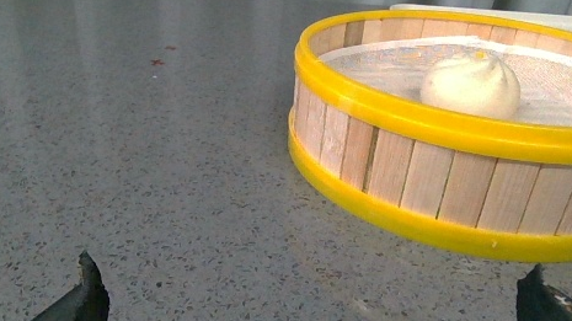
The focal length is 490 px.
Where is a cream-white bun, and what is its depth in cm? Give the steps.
Position in the image: (476, 84)
Endpoints: (427, 73), (519, 90)
Size in the image = √((519 − 427)² + (90 − 73)²) = 94 px
Actual size ≈ 5.3 cm
Distance = focal length × actual size / size in the image = 490 × 5.3 / 94 = 27.6 cm
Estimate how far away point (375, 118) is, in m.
0.224
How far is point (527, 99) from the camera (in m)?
0.335
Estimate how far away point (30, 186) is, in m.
0.267
